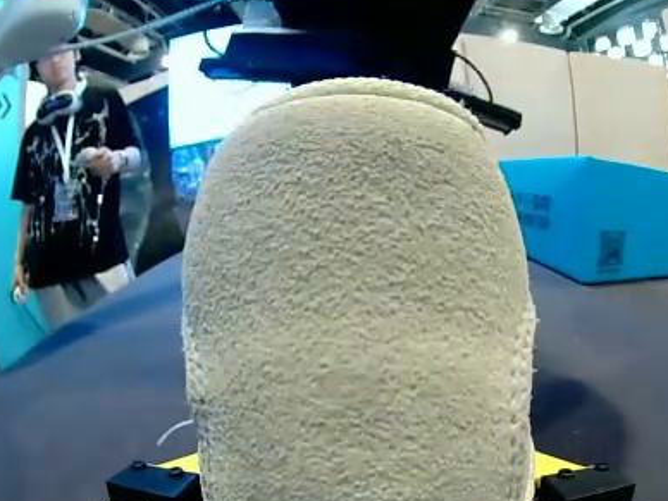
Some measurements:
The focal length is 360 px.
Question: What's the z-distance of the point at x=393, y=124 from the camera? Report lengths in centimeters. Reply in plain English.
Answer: In this image, the depth of the point at x=393, y=124 is roughly 6.3 cm.

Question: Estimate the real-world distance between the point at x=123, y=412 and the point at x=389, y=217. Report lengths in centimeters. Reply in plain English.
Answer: The point at x=123, y=412 and the point at x=389, y=217 are 21.5 cm apart.

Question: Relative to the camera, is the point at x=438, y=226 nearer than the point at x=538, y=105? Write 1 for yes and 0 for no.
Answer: 1

